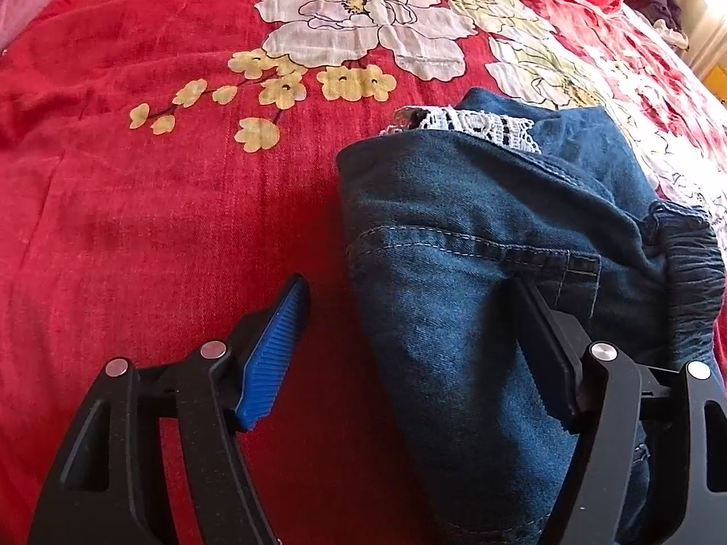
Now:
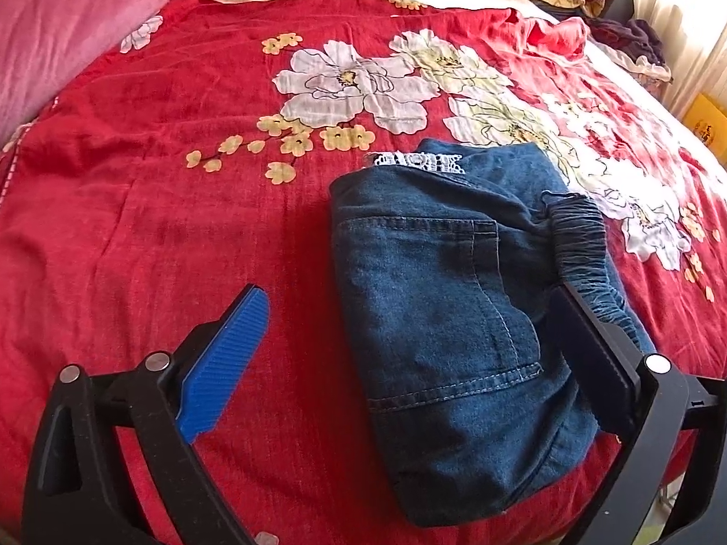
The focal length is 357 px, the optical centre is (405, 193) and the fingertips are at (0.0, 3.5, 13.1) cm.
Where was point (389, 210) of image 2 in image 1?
[451, 219]
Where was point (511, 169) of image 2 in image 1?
[586, 144]
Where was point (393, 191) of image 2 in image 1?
[456, 178]
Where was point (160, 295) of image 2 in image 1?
[86, 337]
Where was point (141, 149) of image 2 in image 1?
[79, 106]
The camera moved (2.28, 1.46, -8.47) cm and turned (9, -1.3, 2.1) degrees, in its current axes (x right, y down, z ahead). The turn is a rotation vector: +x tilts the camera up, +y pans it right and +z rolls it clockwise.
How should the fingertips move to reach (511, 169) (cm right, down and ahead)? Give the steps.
Match in image 1: (586, 144)
Lens distortion: too large to triangulate
Estimated depth ≈ 26.2 cm
Right of the camera ≈ 8.0 cm
Down from the camera ≈ -1.8 cm
Offset = (right, down, depth) - fingertips = (8.0, -1.8, 26.2) - (0.0, 3.5, 13.1) = (8.0, -5.3, 13.1) cm
Between the fingers? no
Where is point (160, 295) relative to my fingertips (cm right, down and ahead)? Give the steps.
Match in image 1: (86, 337)
Lens distortion: too large to triangulate
Estimated depth ≈ 16.6 cm
Right of the camera ≈ -14.3 cm
Down from the camera ≈ 5.9 cm
Offset = (right, down, depth) - fingertips = (-14.3, 5.9, 16.6) - (0.0, 3.5, 13.1) = (-14.3, 2.4, 3.5) cm
Between the fingers? no
